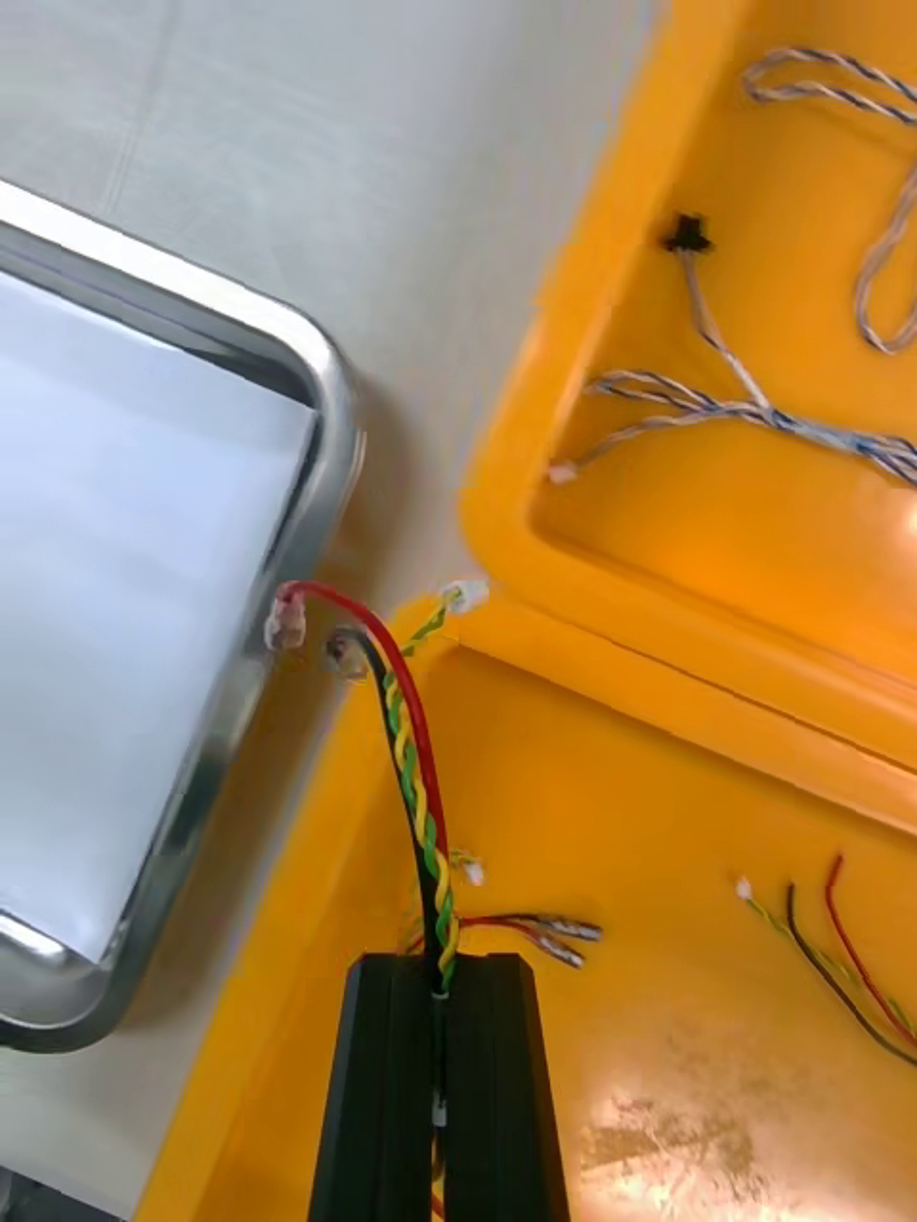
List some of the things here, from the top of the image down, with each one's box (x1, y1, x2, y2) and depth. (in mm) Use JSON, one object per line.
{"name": "yellow plastic bin", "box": [138, 0, 917, 1222], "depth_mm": 184}
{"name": "twisted gray wire cable", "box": [741, 48, 917, 355], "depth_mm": 224}
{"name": "metal tray", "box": [0, 183, 363, 1052], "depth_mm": 256}
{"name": "twisted gray wire cable", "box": [548, 250, 917, 487], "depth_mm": 231}
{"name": "white paper sheet", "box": [0, 277, 311, 960], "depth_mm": 252}

